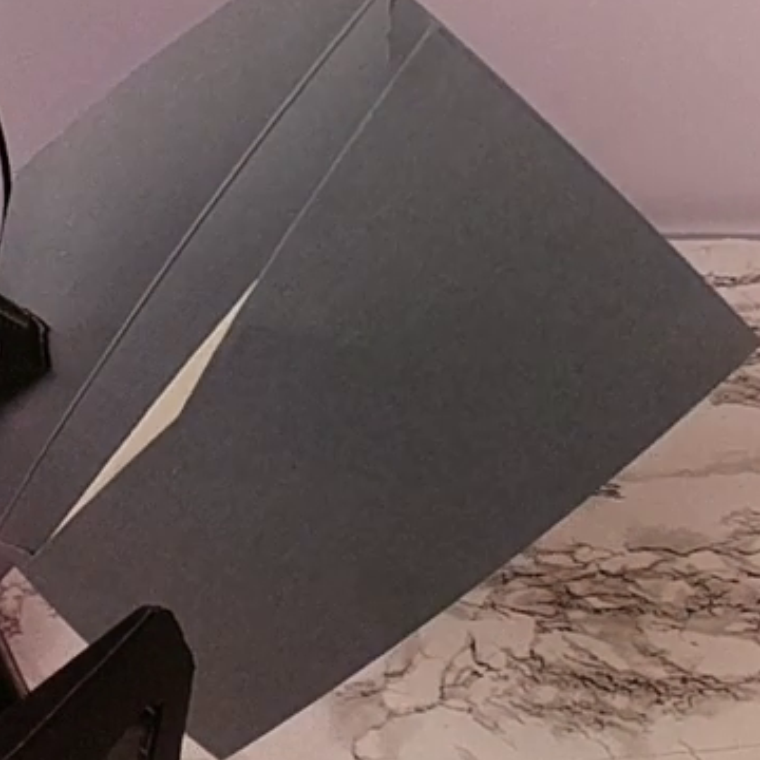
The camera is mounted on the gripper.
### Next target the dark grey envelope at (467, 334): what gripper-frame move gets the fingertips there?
Left: 4 mm, then up: 11 mm, then forward: 72 mm.

